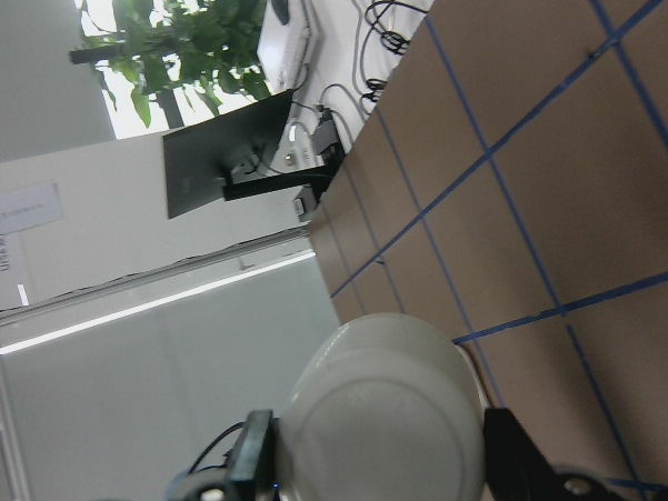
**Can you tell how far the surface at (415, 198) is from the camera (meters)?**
It's about 0.962 meters away.

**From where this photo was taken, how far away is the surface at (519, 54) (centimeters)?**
Depth: 63.0 centimeters.

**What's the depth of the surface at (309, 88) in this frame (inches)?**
It's roughly 58.2 inches from the lens.

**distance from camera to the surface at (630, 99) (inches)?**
I'd say 20.1 inches.

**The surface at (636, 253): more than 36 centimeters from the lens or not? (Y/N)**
Y

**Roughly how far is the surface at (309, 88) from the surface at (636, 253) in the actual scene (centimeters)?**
Around 110.8 centimeters.

